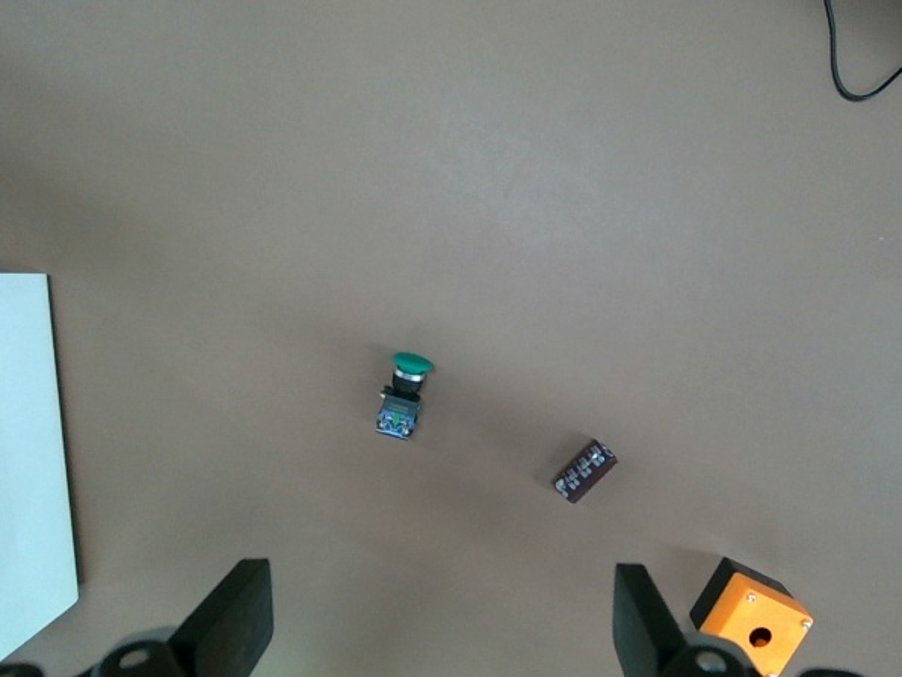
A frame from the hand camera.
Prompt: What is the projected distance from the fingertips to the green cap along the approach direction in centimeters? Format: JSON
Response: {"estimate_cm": 39.3}

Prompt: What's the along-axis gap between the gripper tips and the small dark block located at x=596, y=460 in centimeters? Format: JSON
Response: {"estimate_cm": 39.0}

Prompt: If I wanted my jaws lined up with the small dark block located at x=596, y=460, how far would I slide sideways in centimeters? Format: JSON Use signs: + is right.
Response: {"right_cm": 11.9}

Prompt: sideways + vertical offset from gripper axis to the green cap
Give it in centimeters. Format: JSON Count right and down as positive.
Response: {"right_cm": -5.6, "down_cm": -1.6}

